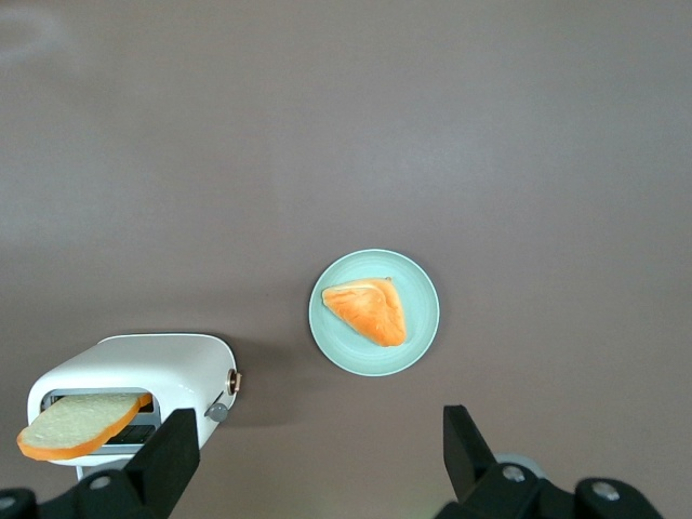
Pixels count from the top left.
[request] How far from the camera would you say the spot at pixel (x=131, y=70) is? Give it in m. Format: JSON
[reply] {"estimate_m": 0.625}
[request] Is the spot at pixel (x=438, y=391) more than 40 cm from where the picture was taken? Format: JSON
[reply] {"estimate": true}
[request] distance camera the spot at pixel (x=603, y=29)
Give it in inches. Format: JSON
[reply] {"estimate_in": 24.2}
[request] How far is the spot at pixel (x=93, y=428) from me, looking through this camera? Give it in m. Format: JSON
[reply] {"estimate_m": 0.472}
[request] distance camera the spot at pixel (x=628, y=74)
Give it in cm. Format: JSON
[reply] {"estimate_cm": 62.0}
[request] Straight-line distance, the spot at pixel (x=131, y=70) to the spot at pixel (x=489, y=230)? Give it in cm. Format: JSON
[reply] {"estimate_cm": 59.8}
